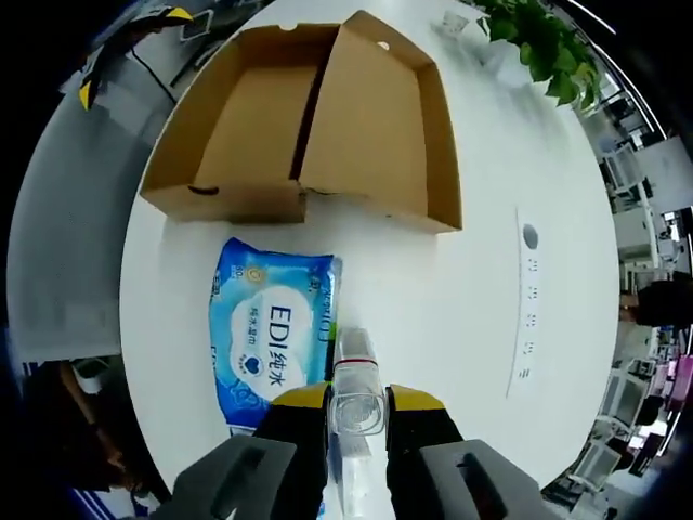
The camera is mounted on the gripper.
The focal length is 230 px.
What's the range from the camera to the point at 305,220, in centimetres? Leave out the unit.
23.0
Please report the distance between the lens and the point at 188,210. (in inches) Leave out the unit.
6.9
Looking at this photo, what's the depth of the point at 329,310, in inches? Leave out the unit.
7.4
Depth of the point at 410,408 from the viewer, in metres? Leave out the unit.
0.081
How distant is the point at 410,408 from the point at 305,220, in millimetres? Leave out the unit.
202
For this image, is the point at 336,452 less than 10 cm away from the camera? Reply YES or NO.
NO
